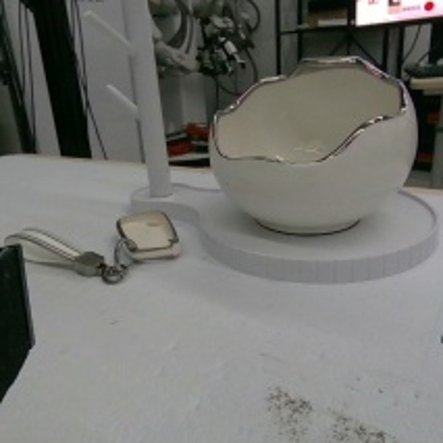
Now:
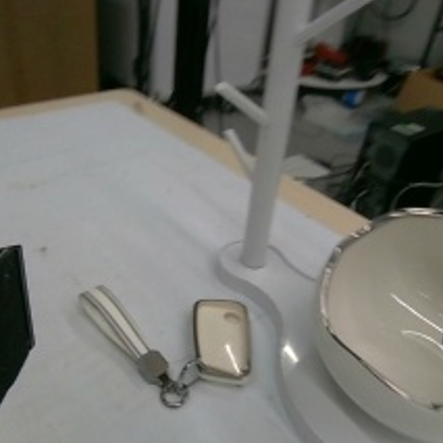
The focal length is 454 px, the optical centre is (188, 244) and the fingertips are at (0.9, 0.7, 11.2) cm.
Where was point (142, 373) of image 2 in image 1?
[81, 273]
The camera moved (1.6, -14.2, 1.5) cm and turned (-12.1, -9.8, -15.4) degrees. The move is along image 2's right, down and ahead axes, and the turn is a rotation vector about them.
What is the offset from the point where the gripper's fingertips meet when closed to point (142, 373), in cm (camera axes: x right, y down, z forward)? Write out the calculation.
Match in image 1: (81, 273)
Lens distortion: small
Without the rotation = (81, 273) rotated by (12.1, 9.8, 15.4) degrees = (168, 159)
Parallax in y = 159 - 373 = -214 px
Pixels from centre = 159 - 244 = -85 px
Depth = (focal length · move down - pixels from centre · move ahead) / parallax = (454 · (-14.2) - (-85) · 1.5) / (-214) = (-6446.8 - (-127.5)) / (-214) = -6319.3 / (-214) = 29.5 cm
Right of the camera = (x - centre x) · depth / focal length = (142 - 188) · 29.5 / 454 = -3.0 cm
Down from the camera = (y - centre y) · depth / focal length = (373 - 244) · 29.5 / 454 = 8.4 cm
From the fingertips = (right, down, depth) - fingertips = (-3.0, 8.4, 29.5) - (0.9, 0.7, 11.2) = (-3.9, 7.7, 18.3) cm
Would closing now pinch that exact spot? no
